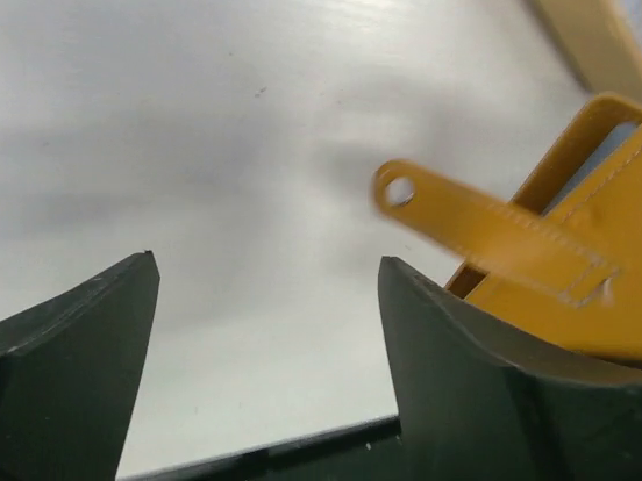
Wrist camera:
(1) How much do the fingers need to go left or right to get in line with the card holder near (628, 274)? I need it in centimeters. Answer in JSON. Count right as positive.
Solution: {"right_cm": 10.8}
